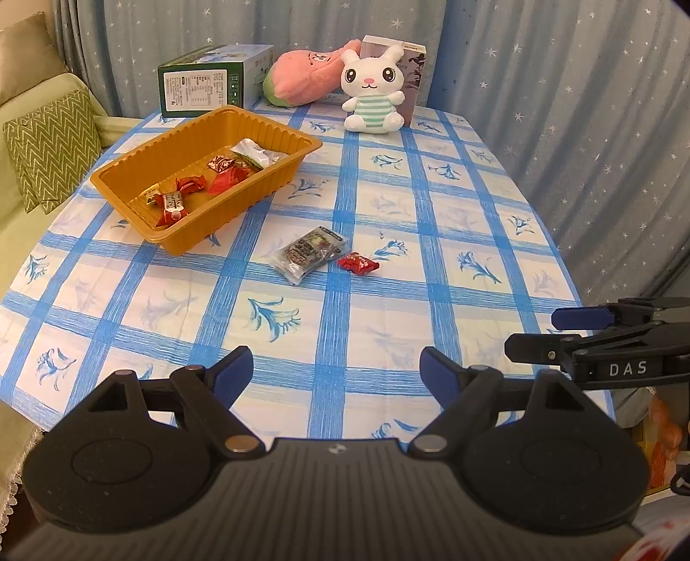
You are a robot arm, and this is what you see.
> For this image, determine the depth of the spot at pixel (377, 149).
55.7 cm
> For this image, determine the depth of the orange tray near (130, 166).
37.9 cm
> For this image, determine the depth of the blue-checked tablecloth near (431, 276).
37.4 cm
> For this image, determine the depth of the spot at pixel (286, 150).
45.8 cm
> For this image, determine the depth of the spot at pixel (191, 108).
58.1 cm
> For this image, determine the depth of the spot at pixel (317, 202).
44.2 cm
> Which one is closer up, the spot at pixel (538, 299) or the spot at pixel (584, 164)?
the spot at pixel (538, 299)
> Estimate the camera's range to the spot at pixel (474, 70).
69.8 cm
